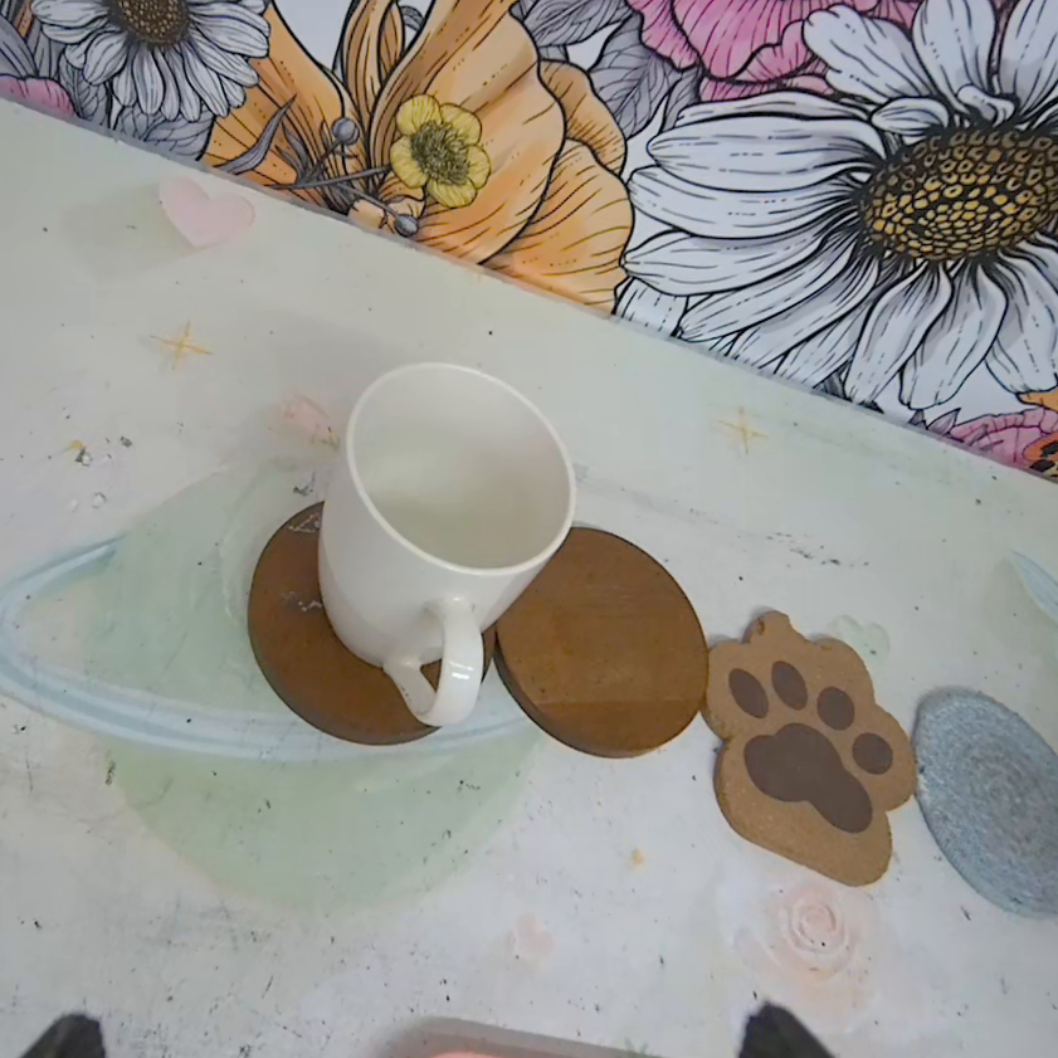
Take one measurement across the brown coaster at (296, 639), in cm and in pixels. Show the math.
Real size ≈ 9.3 cm
Edge pixels: (268, 540), (366, 744)
Size in pixels = √((366 − 268)² + (744 − 540)²) = 226 px
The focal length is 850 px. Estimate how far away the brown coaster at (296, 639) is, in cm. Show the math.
Distance = focal length × real size / size in pixels = 850 × 9.3 / 226 = 35.0 cm
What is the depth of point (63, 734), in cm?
31.8
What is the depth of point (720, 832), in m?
0.380
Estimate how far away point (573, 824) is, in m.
0.362
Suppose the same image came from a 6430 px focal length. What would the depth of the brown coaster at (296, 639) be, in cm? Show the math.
Distance = focal length × real size / size in pixels = 6430 × 9.3 / 226 = 264.6 cm
